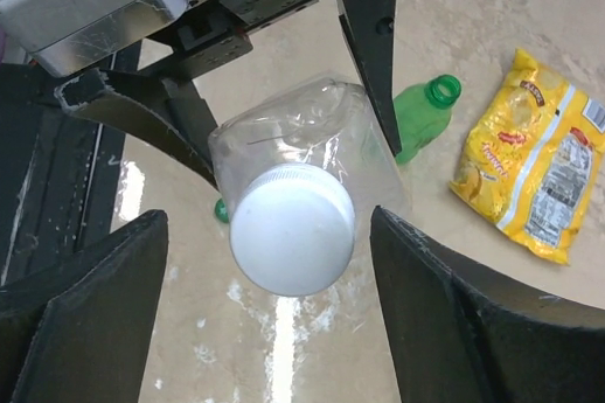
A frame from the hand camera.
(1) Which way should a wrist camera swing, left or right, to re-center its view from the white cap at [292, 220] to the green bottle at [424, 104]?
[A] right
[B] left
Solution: A
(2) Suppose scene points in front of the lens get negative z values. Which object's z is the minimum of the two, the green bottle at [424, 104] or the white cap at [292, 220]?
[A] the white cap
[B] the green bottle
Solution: B
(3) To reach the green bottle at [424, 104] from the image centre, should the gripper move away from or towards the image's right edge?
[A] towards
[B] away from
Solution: A
